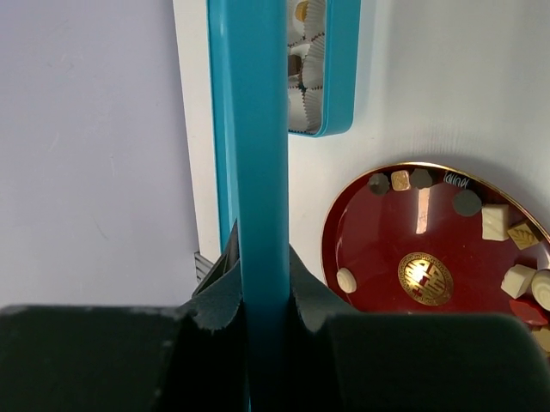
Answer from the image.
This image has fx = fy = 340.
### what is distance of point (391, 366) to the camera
0.031 meters.

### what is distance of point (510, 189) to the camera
0.327 meters.

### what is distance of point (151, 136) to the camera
0.769 meters.

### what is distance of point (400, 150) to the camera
0.404 meters.

